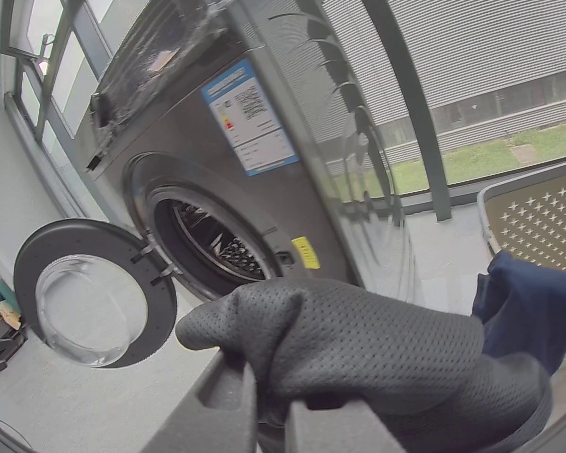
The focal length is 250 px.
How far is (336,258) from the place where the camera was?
298 millimetres

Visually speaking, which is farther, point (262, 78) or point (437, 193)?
point (437, 193)

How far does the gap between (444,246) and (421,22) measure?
0.766m

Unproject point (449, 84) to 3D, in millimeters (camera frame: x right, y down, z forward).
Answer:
(599, -470, 677)

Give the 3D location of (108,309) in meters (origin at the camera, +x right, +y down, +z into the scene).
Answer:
(-0.422, 0.220, 0.516)

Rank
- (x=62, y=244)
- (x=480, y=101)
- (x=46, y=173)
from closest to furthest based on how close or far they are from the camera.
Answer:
(x=62, y=244), (x=480, y=101), (x=46, y=173)

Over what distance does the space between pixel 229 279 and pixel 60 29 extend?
7.501 feet

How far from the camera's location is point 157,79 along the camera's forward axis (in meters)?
0.221

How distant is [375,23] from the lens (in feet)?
1.780

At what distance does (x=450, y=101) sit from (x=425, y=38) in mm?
241

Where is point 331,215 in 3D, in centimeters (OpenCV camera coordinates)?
(5.1, -1.2, 26.2)

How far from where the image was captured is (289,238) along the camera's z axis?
31.0 centimetres

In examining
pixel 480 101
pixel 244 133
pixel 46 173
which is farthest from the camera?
pixel 46 173

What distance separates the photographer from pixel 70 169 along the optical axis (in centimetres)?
241.9

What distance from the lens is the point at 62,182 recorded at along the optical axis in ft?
9.117

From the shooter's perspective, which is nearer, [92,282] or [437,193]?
[92,282]

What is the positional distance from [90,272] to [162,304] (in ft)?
0.643

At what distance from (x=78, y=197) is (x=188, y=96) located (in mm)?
3787

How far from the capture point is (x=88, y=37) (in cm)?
97.5

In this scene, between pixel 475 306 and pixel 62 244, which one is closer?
pixel 475 306

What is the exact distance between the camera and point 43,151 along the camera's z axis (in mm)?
2524

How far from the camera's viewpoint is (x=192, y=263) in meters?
0.594

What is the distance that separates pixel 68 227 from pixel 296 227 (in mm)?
531
